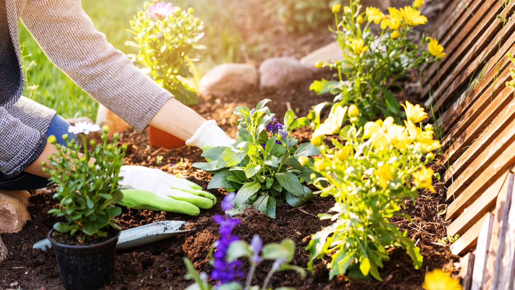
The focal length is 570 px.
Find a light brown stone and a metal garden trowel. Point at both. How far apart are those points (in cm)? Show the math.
Light brown stone: at (110, 120), depth ≈ 159.4 cm
Metal garden trowel: at (139, 234), depth ≈ 106.2 cm
Difference across the image ≈ 30.1 cm
Depth difference = 159.4 - 106.2 = 53.2 cm
Straight-line distance = √(difference across the image² + depth difference²) = √(30.1² + 53.2²) = 61.1 cm
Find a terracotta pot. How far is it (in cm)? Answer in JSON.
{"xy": [163, 139], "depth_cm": 145.9}
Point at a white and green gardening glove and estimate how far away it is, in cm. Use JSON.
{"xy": [161, 192], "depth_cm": 117.5}
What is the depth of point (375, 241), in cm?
93.0
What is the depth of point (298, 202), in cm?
114.4
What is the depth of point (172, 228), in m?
1.078
